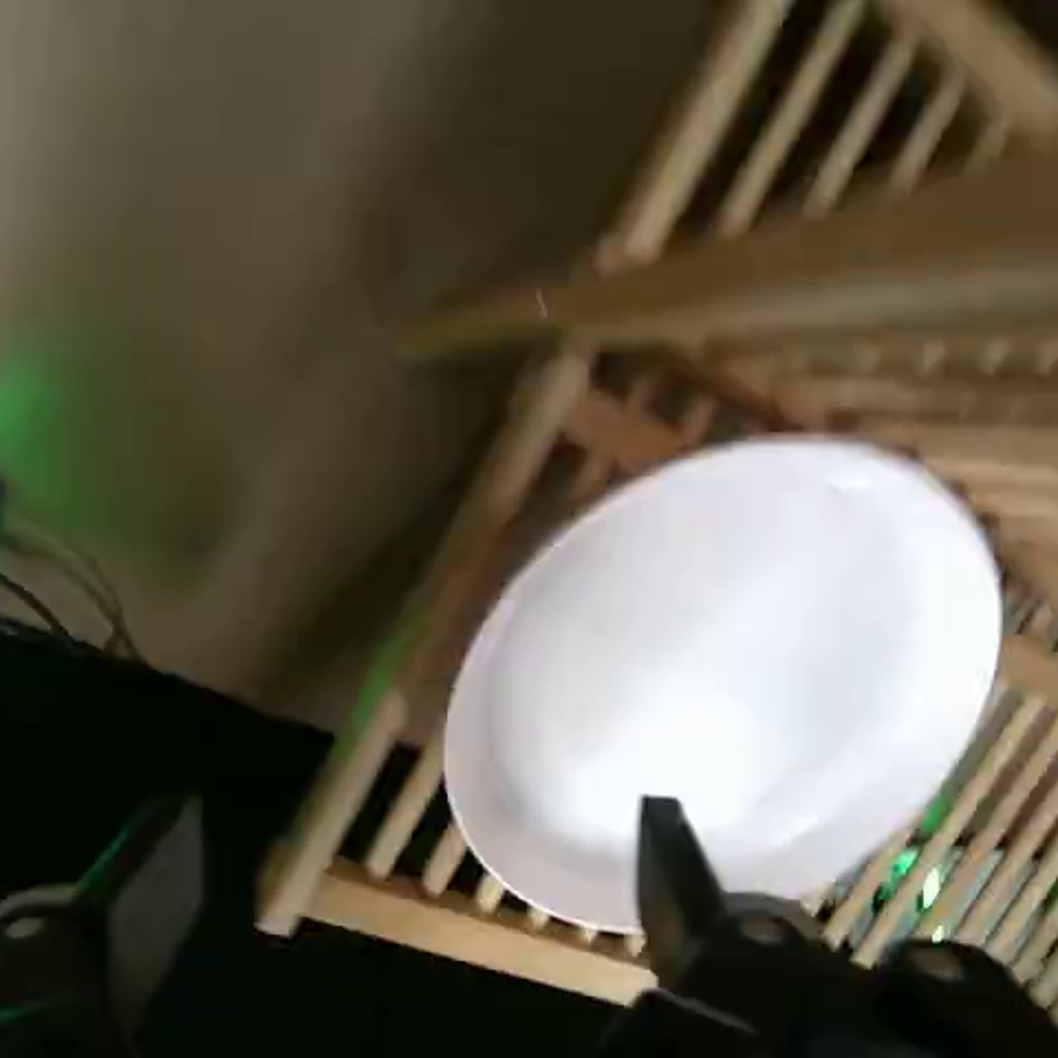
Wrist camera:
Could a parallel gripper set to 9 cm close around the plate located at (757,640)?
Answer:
No
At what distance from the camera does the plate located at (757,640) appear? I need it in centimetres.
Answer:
29.6 cm
